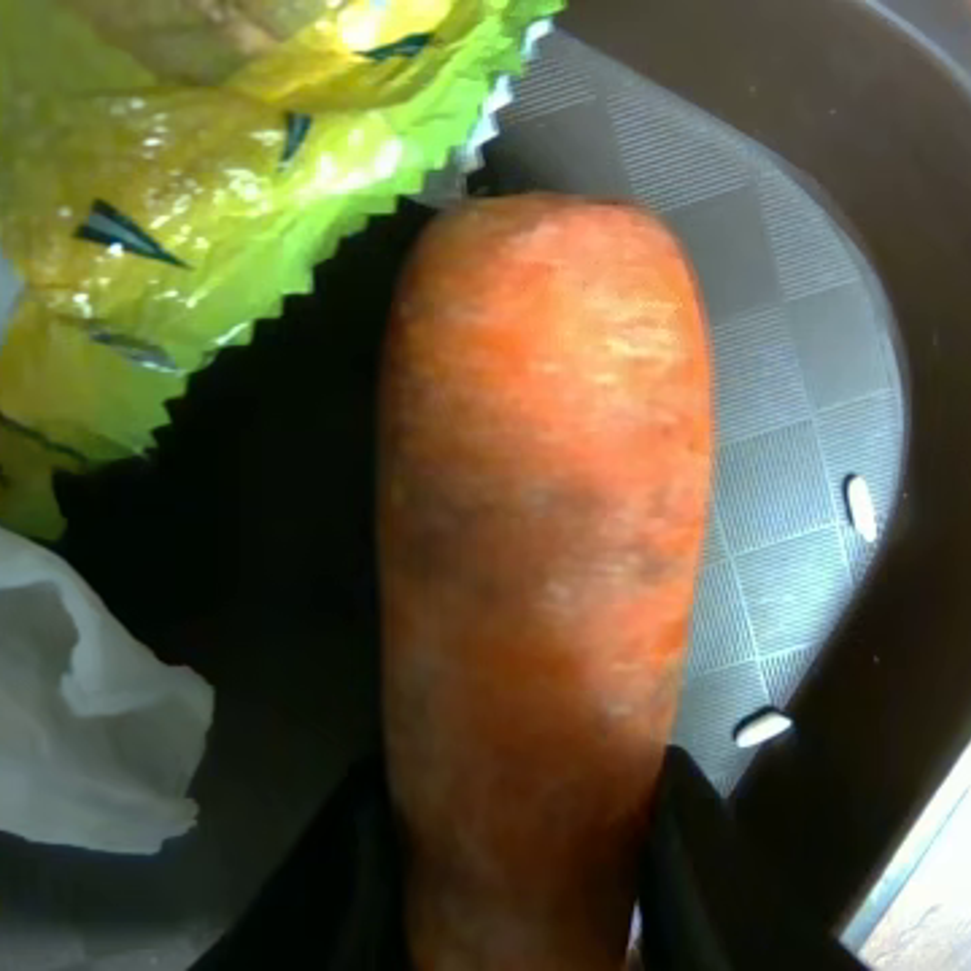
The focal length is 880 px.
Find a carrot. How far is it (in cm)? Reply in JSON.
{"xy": [548, 387], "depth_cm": 6.6}
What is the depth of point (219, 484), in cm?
9.2
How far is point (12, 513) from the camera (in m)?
0.07
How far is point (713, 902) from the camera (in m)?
0.06
